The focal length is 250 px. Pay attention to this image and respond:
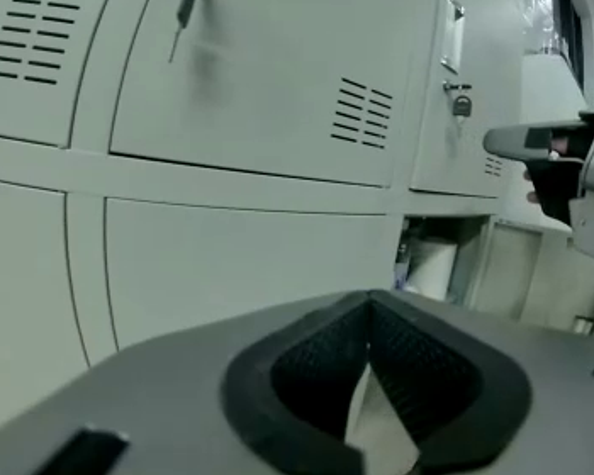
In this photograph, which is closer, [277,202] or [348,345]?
[348,345]

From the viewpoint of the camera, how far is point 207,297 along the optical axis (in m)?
0.23

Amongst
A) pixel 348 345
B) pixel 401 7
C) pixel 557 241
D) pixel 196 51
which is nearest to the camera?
pixel 348 345

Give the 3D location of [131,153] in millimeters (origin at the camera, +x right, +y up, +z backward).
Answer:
(-122, 53, -172)

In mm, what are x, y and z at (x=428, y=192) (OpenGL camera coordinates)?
(165, 52, -292)

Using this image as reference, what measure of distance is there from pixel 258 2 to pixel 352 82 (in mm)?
111

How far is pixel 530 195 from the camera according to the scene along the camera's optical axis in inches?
7.59

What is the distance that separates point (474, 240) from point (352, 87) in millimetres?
415

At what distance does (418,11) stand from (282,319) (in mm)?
334

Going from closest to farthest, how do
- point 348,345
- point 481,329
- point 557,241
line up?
1. point 481,329
2. point 348,345
3. point 557,241

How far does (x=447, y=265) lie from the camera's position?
47.5 centimetres

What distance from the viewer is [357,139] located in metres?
0.23

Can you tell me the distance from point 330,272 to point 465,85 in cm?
27.2

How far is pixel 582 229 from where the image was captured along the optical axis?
12.3cm

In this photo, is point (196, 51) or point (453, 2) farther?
point (453, 2)

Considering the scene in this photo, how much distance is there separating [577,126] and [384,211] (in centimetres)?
20.6

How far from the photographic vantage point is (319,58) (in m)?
0.19

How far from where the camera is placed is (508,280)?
15.16 inches

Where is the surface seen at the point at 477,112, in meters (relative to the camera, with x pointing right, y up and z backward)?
(0.254, 0.169, -0.272)

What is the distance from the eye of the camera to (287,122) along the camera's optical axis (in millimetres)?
203

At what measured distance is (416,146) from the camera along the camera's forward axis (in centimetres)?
26.0

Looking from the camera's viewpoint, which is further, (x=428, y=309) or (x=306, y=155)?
(x=306, y=155)

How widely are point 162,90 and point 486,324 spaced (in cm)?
23.0
